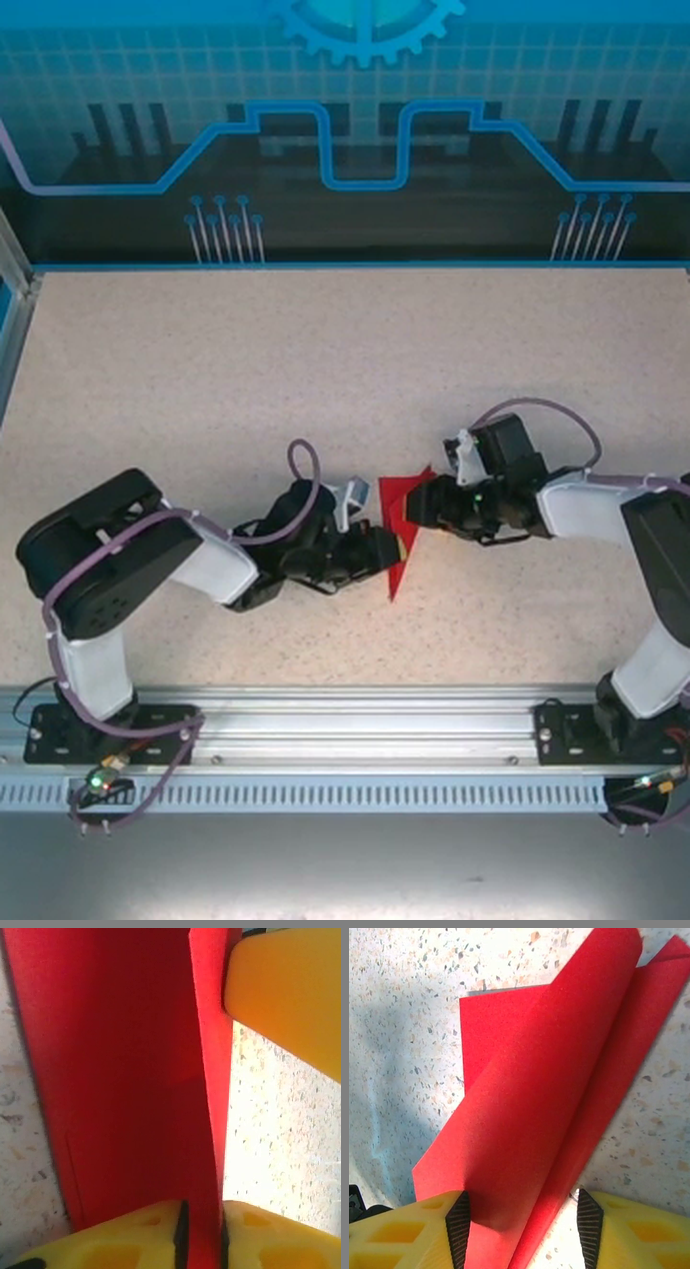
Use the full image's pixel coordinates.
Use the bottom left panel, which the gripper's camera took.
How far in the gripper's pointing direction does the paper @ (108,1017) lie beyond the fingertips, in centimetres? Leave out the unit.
0.8

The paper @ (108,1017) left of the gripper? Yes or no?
yes

